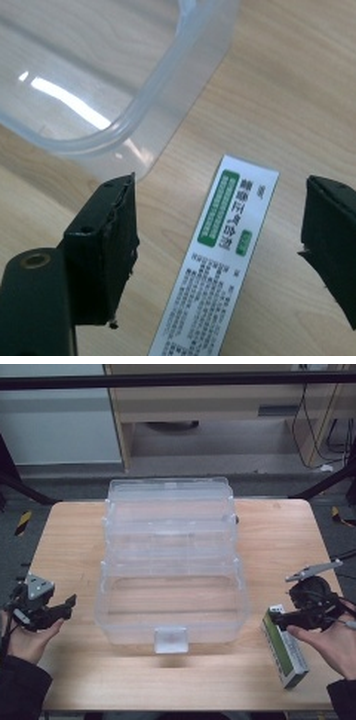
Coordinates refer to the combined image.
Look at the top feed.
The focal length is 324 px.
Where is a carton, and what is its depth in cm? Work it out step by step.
Pixel: (215, 260)
Edge pixels: (187, 253), (245, 275)
Size in the image = sqrt((245 - 187)^2 + (275 - 253)^2) = 62 px
Real size: about 2.7 cm
Depth = focal length * real size / size in the image = 324 * 2.7 / 62 = 14.1 cm
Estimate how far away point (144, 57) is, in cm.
27.6
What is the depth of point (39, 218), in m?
0.24
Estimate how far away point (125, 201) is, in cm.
8.7
